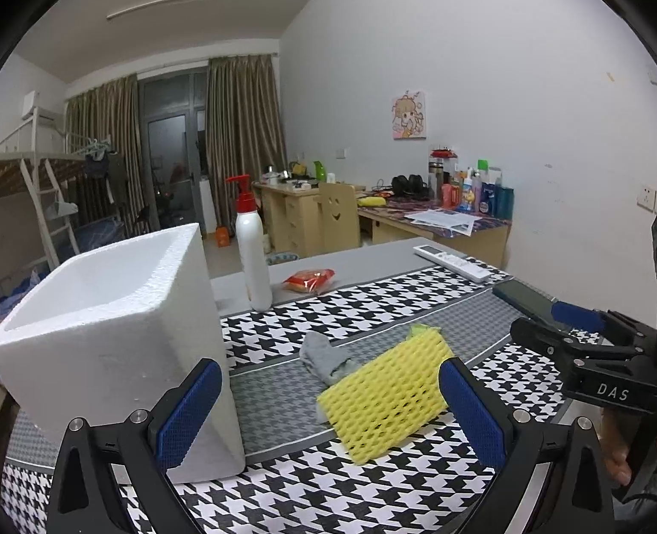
The picture puts the spot at pixel (477, 198) at a depth of 105cm.
From the spot at pixel (330, 92) to the spot at pixel (510, 379) it is 262cm.
Seen from the camera, the spot at pixel (330, 92) lies at a depth of 213cm.
Of the spot at pixel (510, 379) and the spot at pixel (342, 311), the more distant from the viewpoint is the spot at pixel (342, 311).
